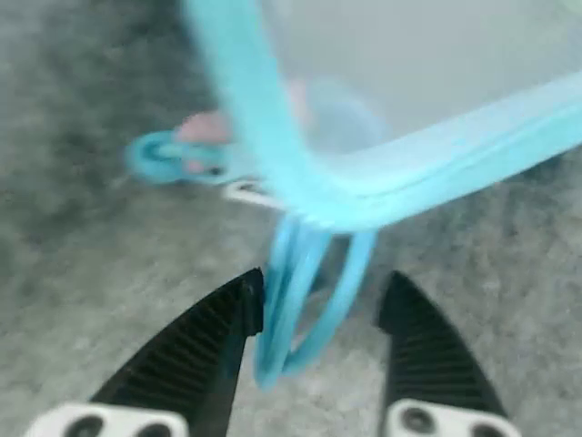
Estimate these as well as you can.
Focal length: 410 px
distance from the surface at (107, 68) to the surface at (466, 349)? Report lengths in centimeters. Just the number.
=> 11.4
distance from the surface at (74, 223) to the surface at (299, 401)? Report lengths in centimeters. Just the number.
=> 9.4
distance from the surface at (336, 70) to the surface at (207, 285)? Report lengths in centimeters. Just the number.
=> 7.5
between the surface at (466, 349) and the surface at (74, 223) which is further from camera
=> surface at (74, 223)
Guess how far the surface at (107, 68) is from the lens. Report lengths in centimeters. Just the number.
=> 11.0
Farther one, the surface at (103, 86) or the surface at (299, 401)?
=> surface at (299, 401)
